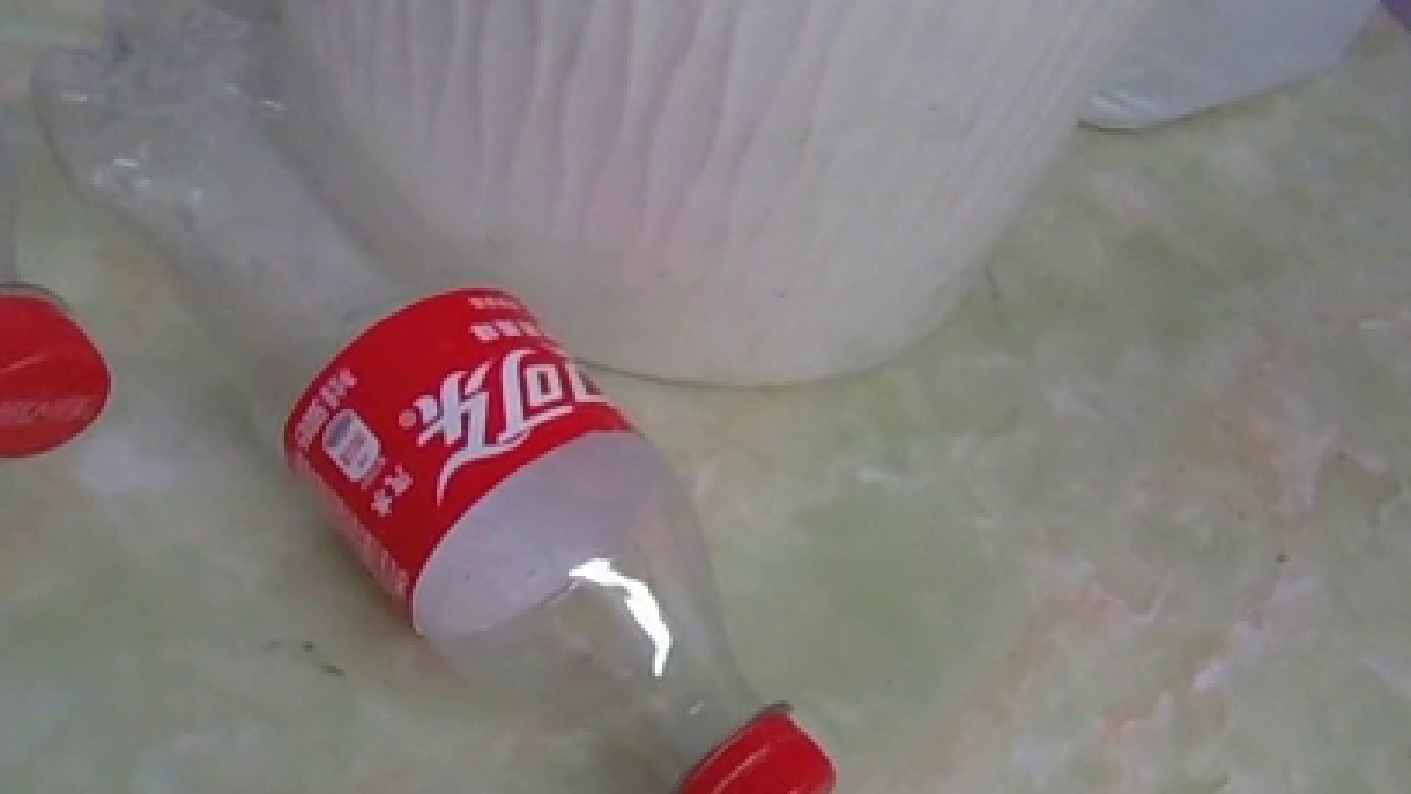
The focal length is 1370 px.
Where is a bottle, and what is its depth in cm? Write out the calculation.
Position in the image: (494, 487)
Opposite edges: (333, 522), (542, 334)
Span in the image = sqrt((542 - 333)**2 + (522 - 334)**2) = 281 px
Real span ~ 5.7 cm
Depth = focal length * real span / span in the image = 1370 * 5.7 / 281 = 27.8 cm
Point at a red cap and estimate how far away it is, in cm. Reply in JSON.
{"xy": [771, 771], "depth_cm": 26.4}
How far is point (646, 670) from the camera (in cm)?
27.4
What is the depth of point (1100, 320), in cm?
45.8
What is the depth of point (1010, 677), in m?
0.357
